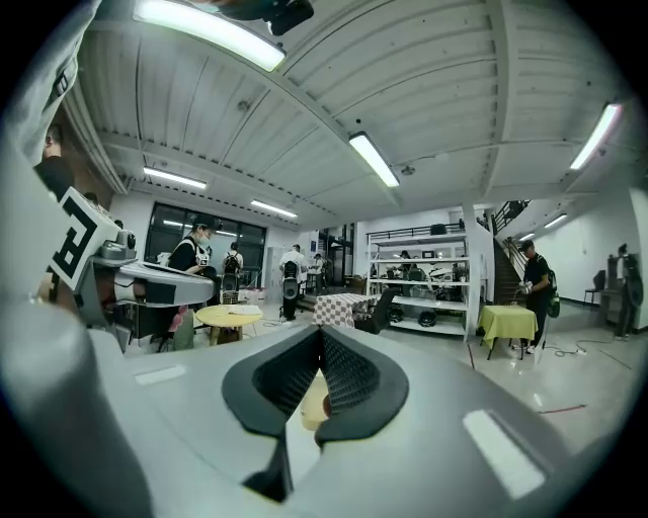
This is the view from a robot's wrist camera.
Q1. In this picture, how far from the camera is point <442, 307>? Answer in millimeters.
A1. 2244 millimeters

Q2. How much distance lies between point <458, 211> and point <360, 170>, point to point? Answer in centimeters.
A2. 746.4 centimeters

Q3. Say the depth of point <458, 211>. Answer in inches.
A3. 247.5 inches

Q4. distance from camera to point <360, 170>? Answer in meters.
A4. 2.489 meters

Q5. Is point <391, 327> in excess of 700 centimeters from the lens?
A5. No

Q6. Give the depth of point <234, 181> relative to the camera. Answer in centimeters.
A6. 261.2 centimeters

